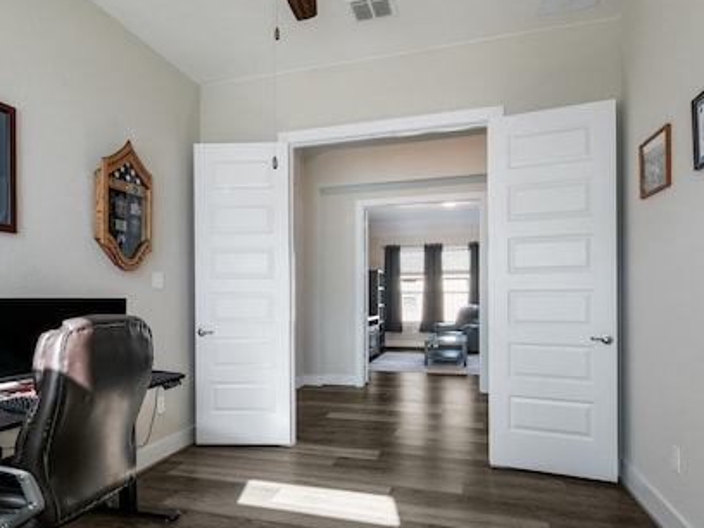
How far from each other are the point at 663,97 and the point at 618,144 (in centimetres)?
64

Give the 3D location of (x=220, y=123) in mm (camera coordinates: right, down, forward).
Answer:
(-1114, -1152, 3924)

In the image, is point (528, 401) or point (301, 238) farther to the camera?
point (301, 238)

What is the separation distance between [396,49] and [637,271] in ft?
7.20

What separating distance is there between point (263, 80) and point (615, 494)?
3.78m

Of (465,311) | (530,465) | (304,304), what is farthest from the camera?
(465,311)

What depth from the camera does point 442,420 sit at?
4.37 m

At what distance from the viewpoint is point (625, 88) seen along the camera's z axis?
10.4 ft

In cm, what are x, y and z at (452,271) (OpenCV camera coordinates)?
(220, 22, 1068)

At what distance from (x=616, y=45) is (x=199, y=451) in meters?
3.99

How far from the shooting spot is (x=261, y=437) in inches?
137

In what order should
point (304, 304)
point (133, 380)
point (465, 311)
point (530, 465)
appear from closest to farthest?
point (133, 380)
point (530, 465)
point (304, 304)
point (465, 311)

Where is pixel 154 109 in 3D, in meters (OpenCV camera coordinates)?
(-1.43, -1.10, 3.36)

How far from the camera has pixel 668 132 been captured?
97.9 inches

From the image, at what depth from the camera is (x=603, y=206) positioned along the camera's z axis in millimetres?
3016

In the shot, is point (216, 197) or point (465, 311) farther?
point (465, 311)

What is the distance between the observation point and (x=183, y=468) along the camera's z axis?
3.02 metres

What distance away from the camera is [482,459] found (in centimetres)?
329

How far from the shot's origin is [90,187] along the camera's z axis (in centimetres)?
272

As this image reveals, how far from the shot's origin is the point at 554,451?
3.01 meters

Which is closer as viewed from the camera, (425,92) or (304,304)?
(425,92)

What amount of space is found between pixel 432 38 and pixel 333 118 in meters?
0.86

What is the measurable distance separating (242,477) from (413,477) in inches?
43.6
